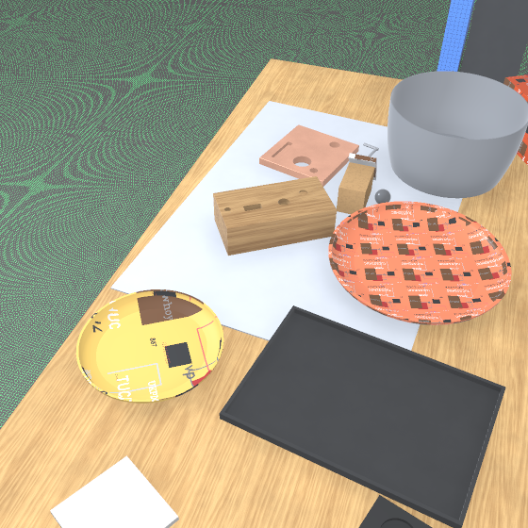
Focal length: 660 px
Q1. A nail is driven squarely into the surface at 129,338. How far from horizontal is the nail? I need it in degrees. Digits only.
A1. 90

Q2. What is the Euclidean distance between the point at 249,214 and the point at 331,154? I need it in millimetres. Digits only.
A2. 267

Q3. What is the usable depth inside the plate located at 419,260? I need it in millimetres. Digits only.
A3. 20

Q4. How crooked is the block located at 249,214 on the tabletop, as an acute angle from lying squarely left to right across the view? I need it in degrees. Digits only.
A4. 16

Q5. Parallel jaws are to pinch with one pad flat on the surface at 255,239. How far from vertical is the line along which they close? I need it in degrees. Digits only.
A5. 90

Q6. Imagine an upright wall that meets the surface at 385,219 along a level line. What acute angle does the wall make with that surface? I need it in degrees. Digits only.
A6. 71

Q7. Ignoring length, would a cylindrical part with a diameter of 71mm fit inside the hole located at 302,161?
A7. no

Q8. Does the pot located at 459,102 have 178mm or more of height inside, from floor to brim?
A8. no

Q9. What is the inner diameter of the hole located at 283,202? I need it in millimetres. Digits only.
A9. 18

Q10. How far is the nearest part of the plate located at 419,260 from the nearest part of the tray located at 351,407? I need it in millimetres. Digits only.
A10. 35

